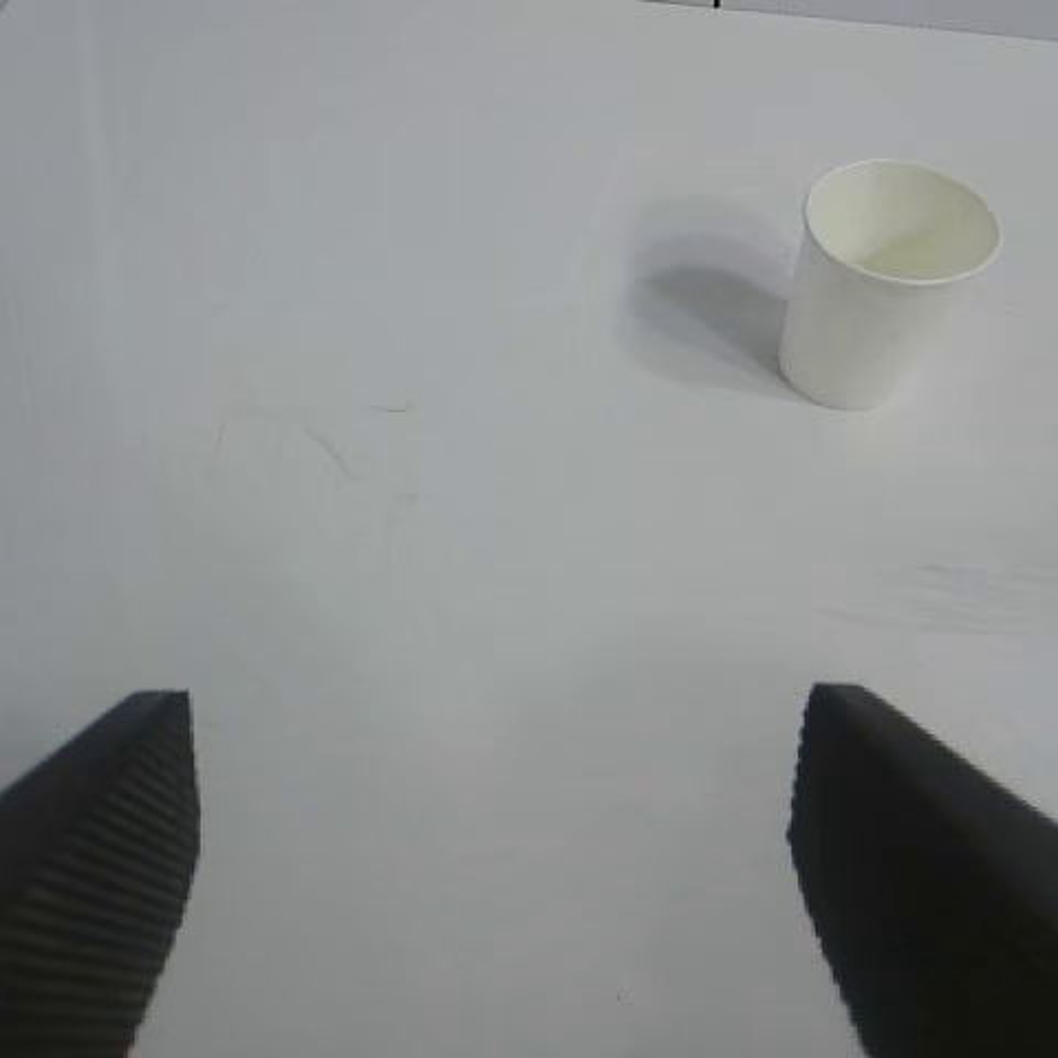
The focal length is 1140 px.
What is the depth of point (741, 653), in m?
0.409
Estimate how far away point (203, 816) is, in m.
0.369
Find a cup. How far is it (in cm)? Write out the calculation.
Position in the image: (898, 232)
Edges: (788, 380), (937, 173)
Span in pixels = sqrt((937 - 788)^2 + (380 - 173)^2) = 255 px
Actual span ≈ 9.8 cm
Depth = focal length * actual span / span in pixels = 1140 * 9.8 / 255 = 43.8 cm
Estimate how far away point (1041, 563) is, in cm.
43.4
